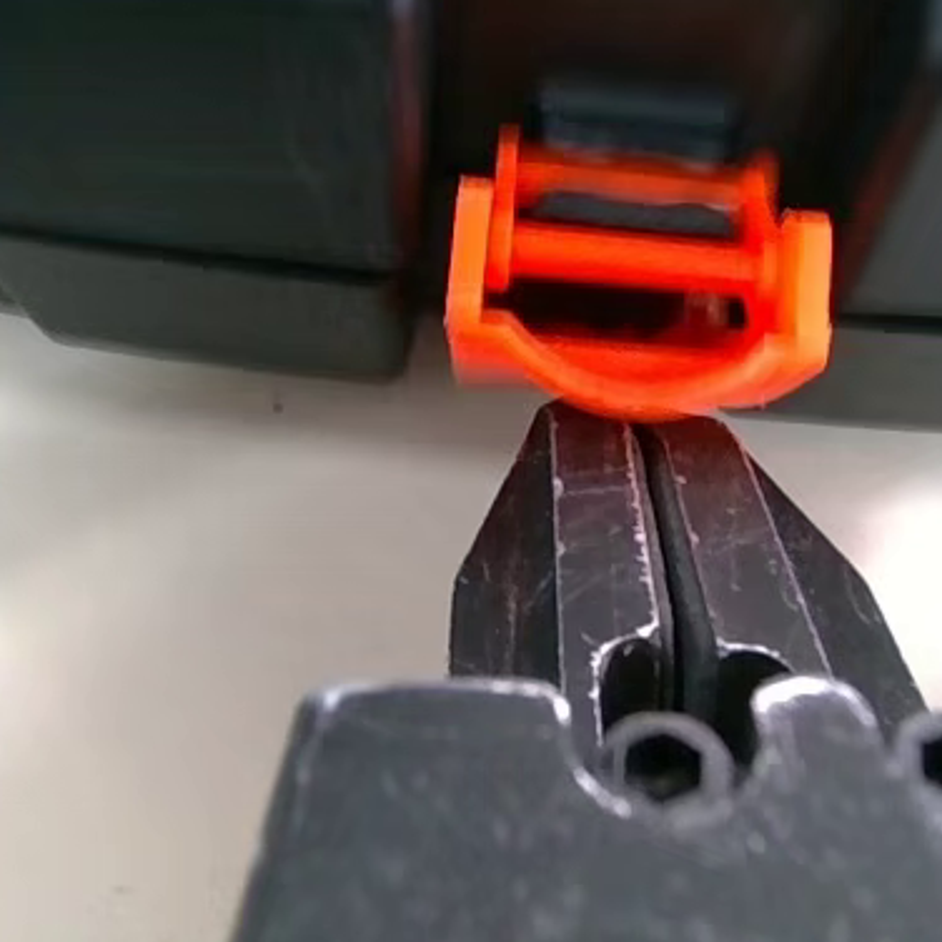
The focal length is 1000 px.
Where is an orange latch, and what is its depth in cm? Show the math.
Location: (740, 339)
Endpoints: (453, 263), (827, 300)
Apparent size = √((827 - 453)² + (300 - 263)²) = 376 px
Actual size ≈ 2.7 cm
Distance from the camera = focal length × actual size / apparent size = 1000 × 2.7 / 376 = 7.2 cm
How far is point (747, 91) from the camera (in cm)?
7.1
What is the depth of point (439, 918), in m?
0.04
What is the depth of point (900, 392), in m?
0.09
